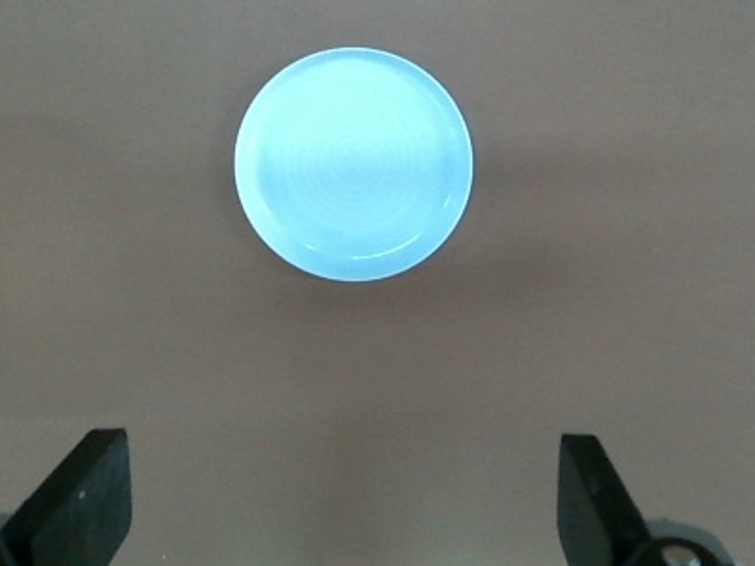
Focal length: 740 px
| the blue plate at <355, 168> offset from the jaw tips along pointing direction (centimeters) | 42.7 |
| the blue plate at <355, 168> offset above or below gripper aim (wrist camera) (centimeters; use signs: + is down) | -2.3 |
